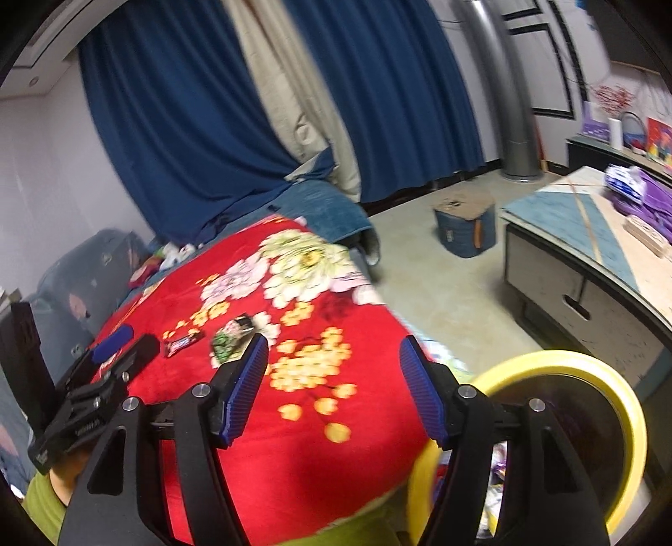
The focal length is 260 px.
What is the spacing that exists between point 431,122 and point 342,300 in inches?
74.83

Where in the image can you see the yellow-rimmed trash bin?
[588,370]

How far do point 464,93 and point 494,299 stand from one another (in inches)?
65.05

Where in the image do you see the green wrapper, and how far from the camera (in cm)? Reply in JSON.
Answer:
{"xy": [233, 336], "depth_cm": 31.5}

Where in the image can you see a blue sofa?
[76, 286]

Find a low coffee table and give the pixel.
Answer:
(588, 252)

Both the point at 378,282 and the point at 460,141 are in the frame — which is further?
the point at 460,141

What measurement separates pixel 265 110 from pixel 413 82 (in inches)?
42.50

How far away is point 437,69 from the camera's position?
4.422 ft

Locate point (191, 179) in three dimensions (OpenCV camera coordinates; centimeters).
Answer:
(-94.2, -63.7, 142.8)

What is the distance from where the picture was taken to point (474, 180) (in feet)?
6.081

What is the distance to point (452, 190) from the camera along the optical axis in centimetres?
184.5

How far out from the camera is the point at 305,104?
4.483ft

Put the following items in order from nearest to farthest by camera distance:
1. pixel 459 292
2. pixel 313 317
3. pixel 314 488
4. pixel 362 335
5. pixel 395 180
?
pixel 314 488, pixel 362 335, pixel 313 317, pixel 459 292, pixel 395 180

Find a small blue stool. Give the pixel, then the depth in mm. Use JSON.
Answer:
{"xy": [462, 227], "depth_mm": 1076}

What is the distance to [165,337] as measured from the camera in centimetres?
39.1

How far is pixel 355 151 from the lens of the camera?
1683 millimetres

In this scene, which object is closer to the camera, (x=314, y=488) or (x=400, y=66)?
(x=314, y=488)

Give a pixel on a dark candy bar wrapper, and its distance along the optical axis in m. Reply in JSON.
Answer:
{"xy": [185, 342], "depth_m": 0.356}

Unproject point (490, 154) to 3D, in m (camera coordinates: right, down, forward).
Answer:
(1.383, -1.073, 1.789)

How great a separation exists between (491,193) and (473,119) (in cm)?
64.2

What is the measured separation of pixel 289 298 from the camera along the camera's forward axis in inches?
13.99

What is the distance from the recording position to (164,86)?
1.097m
